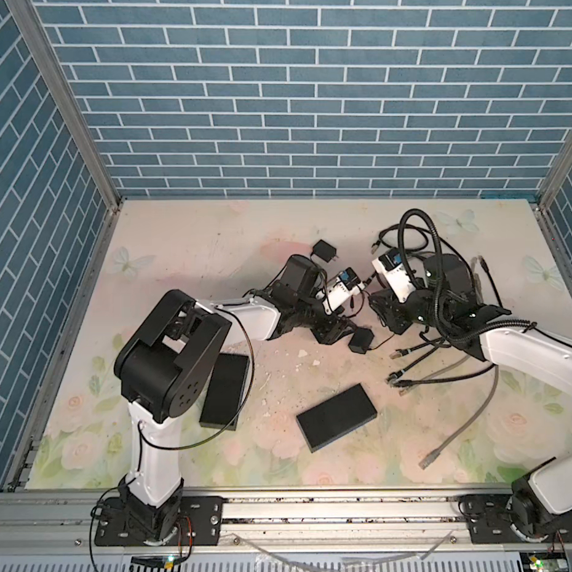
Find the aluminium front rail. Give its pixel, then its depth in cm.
(355, 521), 76.1 cm
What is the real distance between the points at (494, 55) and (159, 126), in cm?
78.1
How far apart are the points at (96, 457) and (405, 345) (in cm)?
62.9
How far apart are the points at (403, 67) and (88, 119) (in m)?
0.741
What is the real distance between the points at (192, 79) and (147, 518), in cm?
83.4
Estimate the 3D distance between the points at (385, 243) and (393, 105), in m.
0.329
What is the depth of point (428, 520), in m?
0.768
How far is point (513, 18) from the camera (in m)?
0.909
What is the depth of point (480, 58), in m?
0.978
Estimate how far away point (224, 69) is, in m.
0.985
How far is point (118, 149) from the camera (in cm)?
115.2
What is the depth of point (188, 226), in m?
1.190
